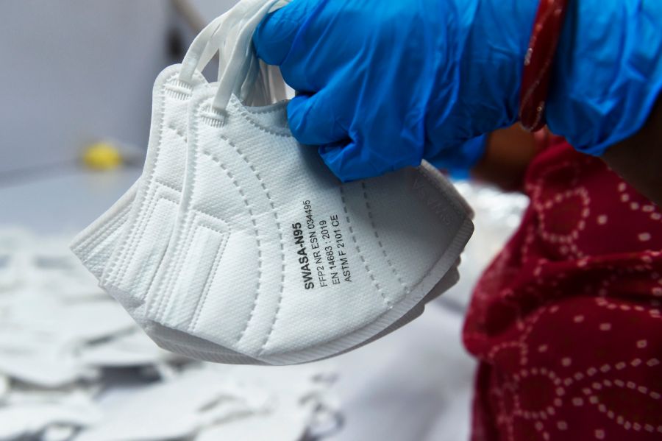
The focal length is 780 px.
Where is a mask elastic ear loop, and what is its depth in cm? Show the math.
Pixel: (199, 48)
Opposite edges: (180, 80), (226, 12)
Apparent span = √((226 - 180)² + (80 - 12)²) = 82 px
Actual span ≈ 3.8 cm
Distance = focal length × actual span / apparent span = 780 × 3.8 / 82 = 36.1 cm
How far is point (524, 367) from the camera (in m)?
0.452
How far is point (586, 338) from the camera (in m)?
0.424
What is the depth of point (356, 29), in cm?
34.4
